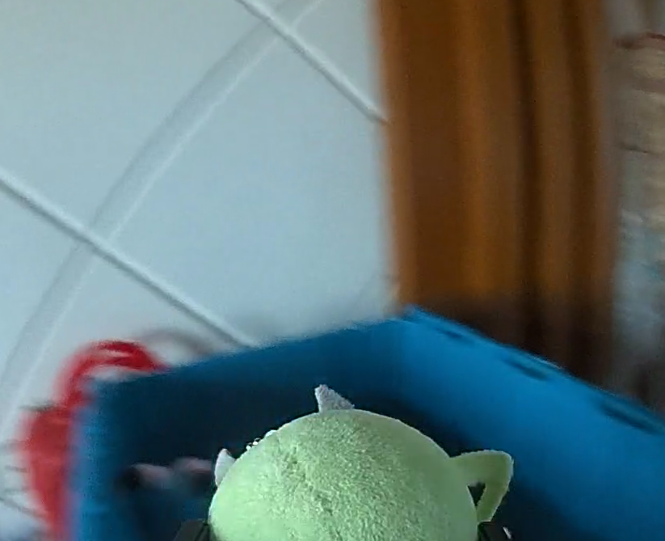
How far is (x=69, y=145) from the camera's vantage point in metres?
0.536

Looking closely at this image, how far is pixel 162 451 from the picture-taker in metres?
0.469

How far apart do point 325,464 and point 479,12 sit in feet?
2.573

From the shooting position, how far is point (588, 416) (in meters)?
0.355

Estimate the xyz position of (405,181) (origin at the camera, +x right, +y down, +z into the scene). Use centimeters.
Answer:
(10.5, -13.4, 72.5)

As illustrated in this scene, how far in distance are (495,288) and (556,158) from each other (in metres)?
0.265

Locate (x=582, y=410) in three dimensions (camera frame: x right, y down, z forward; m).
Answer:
(0.208, 0.106, 0.362)

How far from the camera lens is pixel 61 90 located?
0.517m

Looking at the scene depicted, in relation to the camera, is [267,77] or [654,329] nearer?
[267,77]

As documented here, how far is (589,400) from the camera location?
1.170 ft

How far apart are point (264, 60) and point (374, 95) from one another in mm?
192

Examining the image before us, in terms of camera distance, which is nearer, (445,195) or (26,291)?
(26,291)

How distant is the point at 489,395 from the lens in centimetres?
46.9

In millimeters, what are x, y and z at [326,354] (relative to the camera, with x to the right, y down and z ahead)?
(-7, 99, 580)

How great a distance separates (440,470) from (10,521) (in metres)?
0.746

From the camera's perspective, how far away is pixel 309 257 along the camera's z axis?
772 millimetres

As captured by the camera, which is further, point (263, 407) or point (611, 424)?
point (263, 407)

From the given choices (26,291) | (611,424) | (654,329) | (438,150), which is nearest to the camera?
(611,424)

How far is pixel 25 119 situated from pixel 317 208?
1.454 ft

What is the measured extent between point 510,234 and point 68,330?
0.685m

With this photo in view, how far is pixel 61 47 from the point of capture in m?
0.504

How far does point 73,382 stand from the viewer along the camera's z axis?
566 mm

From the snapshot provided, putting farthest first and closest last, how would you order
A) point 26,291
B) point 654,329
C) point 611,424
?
point 654,329 → point 26,291 → point 611,424
